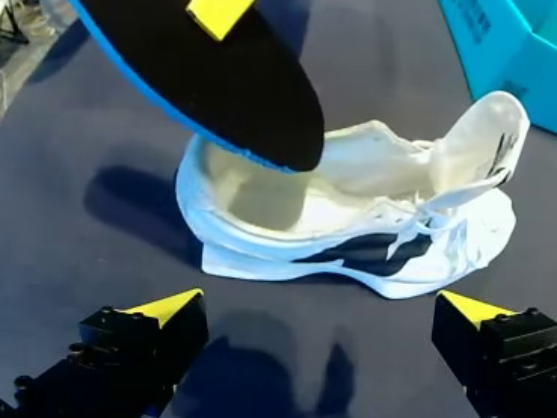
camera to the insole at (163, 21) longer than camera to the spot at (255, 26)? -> no
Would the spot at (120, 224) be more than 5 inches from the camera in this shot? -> yes
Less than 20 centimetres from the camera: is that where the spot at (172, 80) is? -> yes
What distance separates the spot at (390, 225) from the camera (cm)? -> 17.8
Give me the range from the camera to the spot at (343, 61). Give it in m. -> 0.368
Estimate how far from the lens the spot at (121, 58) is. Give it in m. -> 0.086
